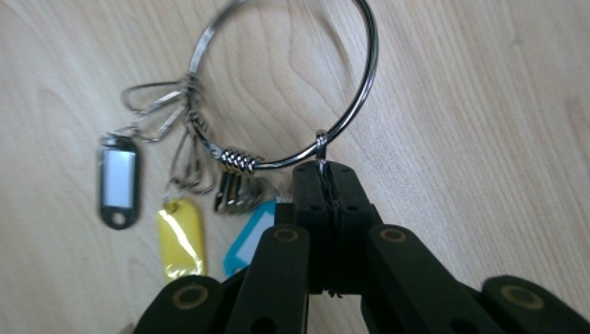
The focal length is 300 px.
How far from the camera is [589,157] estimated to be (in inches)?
5.31

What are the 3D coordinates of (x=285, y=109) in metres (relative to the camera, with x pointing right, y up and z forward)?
(-0.004, 0.027, 0.142)

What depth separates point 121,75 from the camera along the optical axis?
146mm

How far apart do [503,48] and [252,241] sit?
0.144 m

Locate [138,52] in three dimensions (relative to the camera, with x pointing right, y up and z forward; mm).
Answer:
(-75, 55, 144)

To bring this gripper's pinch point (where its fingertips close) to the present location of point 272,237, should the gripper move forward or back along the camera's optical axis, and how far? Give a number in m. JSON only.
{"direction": "back", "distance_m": 0.040}

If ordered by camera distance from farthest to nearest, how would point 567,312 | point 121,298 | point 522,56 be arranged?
1. point 121,298
2. point 522,56
3. point 567,312

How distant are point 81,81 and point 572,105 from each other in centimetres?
22.9

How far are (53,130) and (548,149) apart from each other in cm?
23.6

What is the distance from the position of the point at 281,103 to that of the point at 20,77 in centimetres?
13.1

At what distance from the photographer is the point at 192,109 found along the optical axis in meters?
0.145

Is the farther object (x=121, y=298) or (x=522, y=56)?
(x=121, y=298)

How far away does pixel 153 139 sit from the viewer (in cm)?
14.7

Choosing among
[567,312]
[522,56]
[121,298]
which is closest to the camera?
[567,312]

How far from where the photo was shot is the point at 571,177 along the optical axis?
5.35 inches

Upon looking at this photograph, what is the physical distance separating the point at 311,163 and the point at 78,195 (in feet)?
0.393

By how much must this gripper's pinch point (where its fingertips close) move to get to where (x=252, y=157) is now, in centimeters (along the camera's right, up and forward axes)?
(-2.8, 1.1, 2.9)

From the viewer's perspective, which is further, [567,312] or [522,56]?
[522,56]

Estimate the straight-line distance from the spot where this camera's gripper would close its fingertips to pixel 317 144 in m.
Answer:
0.024

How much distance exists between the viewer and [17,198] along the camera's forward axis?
15.4 centimetres

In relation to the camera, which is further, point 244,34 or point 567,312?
point 244,34

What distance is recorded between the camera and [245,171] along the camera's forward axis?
0.142 meters

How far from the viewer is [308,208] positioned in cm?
8.2

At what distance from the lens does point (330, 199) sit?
91 mm

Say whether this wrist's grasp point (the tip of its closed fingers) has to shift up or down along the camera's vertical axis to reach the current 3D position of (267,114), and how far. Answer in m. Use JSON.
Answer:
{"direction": "up", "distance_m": 0.031}

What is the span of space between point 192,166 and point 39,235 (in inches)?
3.55

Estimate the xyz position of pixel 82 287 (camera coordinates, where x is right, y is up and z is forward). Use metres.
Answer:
(-0.110, -0.063, 0.156)
